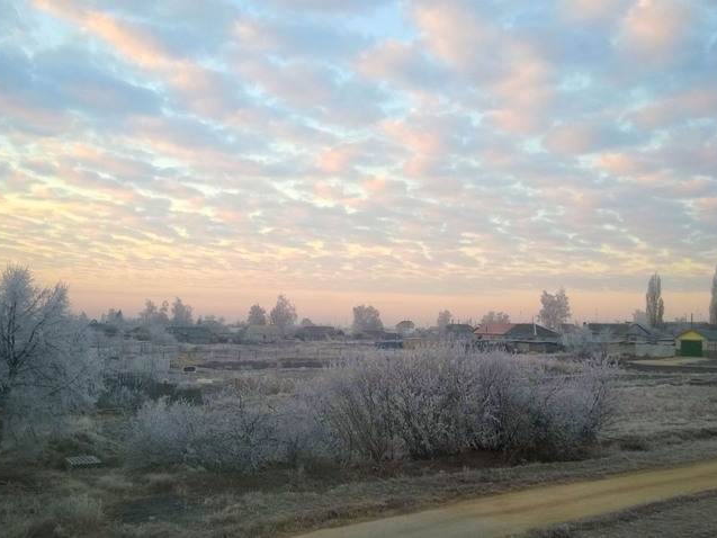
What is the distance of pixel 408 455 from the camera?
42.9 feet

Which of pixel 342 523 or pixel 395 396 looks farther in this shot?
pixel 395 396

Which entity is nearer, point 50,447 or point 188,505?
point 188,505

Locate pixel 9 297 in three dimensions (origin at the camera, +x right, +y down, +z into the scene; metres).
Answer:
(-7.24, 0.60, 13.54)

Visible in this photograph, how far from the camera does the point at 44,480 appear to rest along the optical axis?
13.1 meters

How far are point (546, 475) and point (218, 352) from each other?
71.6 meters

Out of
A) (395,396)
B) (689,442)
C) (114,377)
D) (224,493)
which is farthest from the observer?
(114,377)

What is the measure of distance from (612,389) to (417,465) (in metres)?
5.18

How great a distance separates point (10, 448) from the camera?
14.3 meters

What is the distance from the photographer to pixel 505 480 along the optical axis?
10542mm

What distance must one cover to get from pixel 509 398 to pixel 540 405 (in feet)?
2.11

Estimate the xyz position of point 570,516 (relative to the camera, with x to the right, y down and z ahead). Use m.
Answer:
(2.84, 3.31, 8.51)

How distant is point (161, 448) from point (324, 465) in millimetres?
3674

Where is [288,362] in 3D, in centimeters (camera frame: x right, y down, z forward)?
(-641, 867, 5930)

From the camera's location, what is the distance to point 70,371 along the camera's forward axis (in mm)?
13770

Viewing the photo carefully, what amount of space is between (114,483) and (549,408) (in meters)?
8.45

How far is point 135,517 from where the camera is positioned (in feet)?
30.0

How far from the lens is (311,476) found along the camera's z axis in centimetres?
1143

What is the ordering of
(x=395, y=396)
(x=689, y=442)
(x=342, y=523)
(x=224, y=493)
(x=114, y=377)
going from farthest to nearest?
(x=114, y=377) → (x=689, y=442) → (x=395, y=396) → (x=224, y=493) → (x=342, y=523)

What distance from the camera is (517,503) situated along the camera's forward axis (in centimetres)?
921

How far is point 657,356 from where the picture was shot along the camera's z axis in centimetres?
7172

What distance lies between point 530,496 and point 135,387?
869 inches

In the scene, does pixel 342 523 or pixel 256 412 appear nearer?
pixel 342 523
